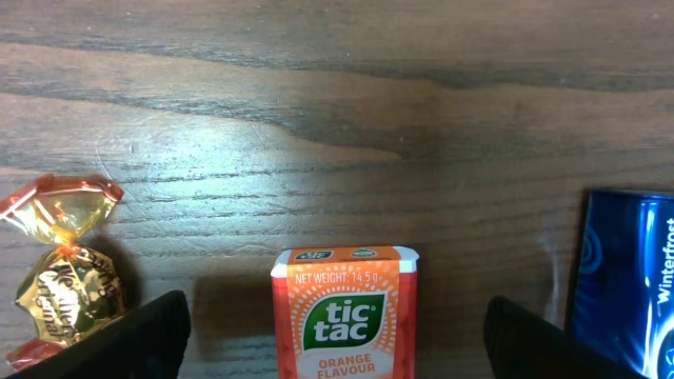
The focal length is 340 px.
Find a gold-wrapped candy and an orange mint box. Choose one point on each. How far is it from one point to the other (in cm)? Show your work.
Gold-wrapped candy: at (68, 294), depth ~ 8.9 cm
Orange mint box: at (344, 287), depth ~ 8.7 cm
Offset across the image ~ 7.2 cm
Depth offset = 8.9 - 8.7 = 0.2 cm
Straight-line distance = sqrt(offset across the image**2 + depth offset**2) = sqrt(7.2**2 + 0.2**2) = 7.2 cm
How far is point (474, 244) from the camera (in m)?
0.106
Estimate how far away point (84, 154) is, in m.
0.098
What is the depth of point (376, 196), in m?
0.103
